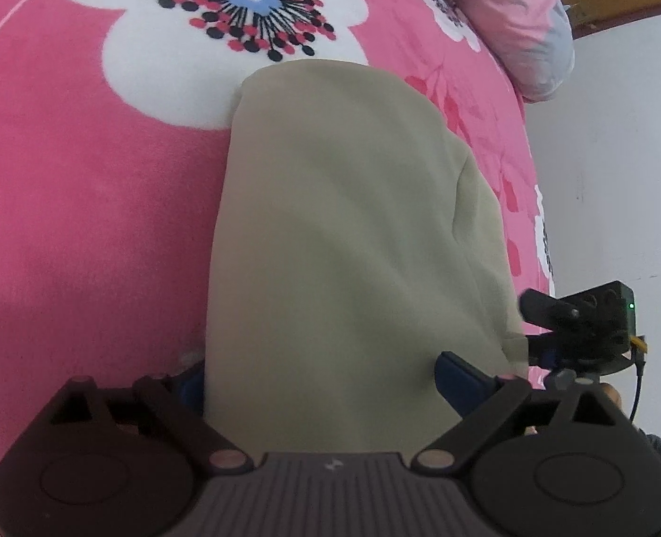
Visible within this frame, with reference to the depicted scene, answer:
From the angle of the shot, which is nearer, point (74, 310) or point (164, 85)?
point (74, 310)

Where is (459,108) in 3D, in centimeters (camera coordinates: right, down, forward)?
(13.8, -17.4, 34.5)

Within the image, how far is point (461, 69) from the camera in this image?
0.378m

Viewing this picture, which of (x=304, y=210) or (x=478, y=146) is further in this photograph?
(x=478, y=146)

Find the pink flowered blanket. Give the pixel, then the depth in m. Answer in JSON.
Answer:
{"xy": [69, 211], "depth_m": 0.105}

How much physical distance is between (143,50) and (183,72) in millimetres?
24

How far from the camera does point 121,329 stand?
0.370ft

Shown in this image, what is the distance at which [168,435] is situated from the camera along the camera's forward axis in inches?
2.78

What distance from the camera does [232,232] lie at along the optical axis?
4.99 inches

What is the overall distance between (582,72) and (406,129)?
1263 mm

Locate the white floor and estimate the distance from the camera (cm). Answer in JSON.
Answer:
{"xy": [622, 163], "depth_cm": 77.2}

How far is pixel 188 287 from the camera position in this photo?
0.439 ft

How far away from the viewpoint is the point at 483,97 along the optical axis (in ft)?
1.342

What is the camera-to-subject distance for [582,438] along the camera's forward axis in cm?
5.9

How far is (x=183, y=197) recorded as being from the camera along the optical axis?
0.454ft

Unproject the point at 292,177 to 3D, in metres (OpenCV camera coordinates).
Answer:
(-0.014, -0.035, 0.136)

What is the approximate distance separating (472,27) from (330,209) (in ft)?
1.844

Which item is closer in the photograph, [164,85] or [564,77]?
[164,85]

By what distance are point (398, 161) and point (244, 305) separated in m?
0.103

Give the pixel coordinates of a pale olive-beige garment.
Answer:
(344, 234)
